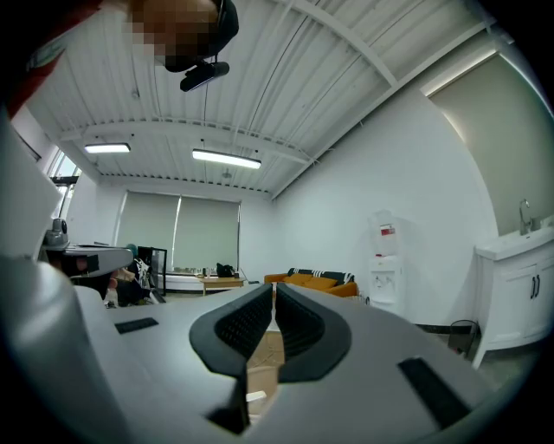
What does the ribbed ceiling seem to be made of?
White painted metal
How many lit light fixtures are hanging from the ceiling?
There are two lit light fixtures.
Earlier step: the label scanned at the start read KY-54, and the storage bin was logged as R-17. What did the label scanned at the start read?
The label scanned at the start read KY-54.
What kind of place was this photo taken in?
It was taken indoors, in a large room with white walls and a high white ceiling.
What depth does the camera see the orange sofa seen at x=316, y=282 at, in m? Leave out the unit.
1.86
